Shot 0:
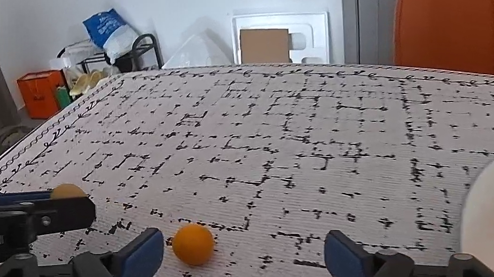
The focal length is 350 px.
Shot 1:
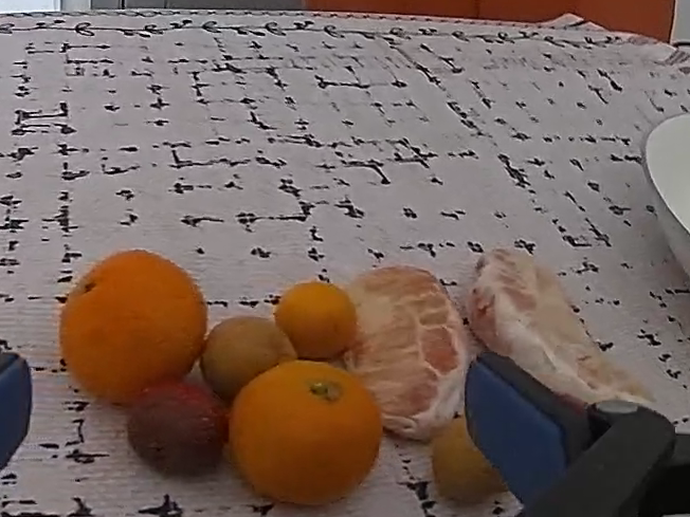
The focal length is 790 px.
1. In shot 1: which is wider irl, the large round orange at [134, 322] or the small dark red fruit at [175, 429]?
The large round orange
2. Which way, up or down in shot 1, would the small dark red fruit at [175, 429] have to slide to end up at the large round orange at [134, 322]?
Up
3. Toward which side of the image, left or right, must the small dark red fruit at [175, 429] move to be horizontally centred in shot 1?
Right
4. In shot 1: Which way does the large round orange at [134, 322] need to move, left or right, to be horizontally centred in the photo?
Right
